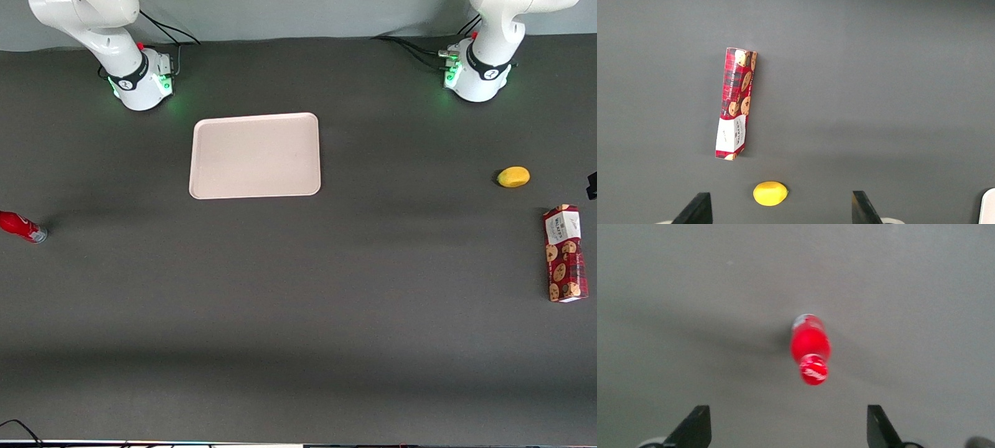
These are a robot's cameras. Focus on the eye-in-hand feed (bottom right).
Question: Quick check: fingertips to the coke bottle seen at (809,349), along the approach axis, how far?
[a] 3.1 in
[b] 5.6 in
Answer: [b]

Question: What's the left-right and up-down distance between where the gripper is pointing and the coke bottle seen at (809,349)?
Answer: right by 0.7 in, up by 0.0 in

